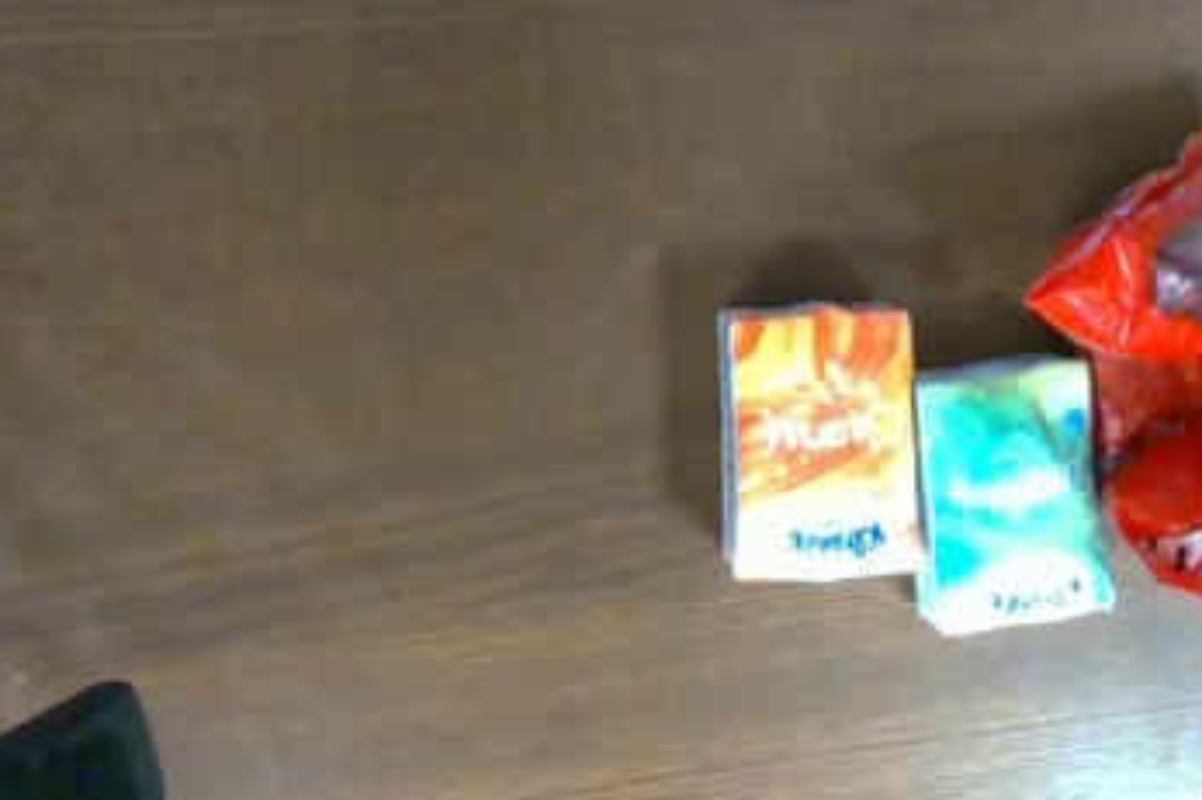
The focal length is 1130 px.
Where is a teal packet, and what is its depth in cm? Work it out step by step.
Pixel: (1002, 413)
Edges: (991, 366), (1019, 624)
Size in the image = √((1019 − 991)² + (624 − 366)²) = 260 px
Physical size ≈ 7.4 cm
Distance = focal length × physical size / size in the image = 1130 × 7.4 / 260 = 32.2 cm
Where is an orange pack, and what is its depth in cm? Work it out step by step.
Pixel: (819, 358)
Edges: (815, 306), (824, 579)
Size in the image = √((824 − 815)² + (579 − 306)²) = 273 px
Physical size ≈ 7.6 cm
Distance = focal length × physical size / size in the image = 1130 × 7.6 / 273 = 31.5 cm
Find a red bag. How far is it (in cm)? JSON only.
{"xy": [1172, 292], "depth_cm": 32.6}
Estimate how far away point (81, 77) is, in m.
0.317
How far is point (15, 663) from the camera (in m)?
0.321
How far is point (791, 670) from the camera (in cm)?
34.4
